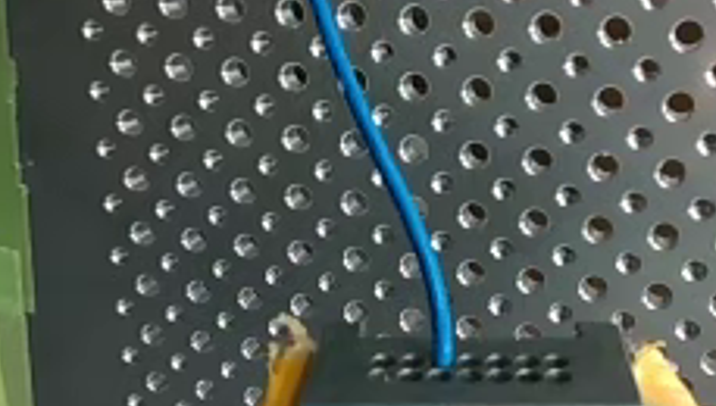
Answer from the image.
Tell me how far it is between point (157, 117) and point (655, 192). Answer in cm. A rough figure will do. 17 centimetres
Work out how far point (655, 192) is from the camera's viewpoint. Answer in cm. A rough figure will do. 28 centimetres
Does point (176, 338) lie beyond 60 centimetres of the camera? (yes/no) no
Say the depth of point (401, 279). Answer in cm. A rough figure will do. 32 centimetres
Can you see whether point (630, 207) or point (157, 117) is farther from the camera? point (157, 117)
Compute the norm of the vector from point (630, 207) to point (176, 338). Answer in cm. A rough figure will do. 17 centimetres
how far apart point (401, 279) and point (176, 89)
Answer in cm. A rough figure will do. 10 centimetres
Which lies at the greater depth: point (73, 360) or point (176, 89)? point (73, 360)
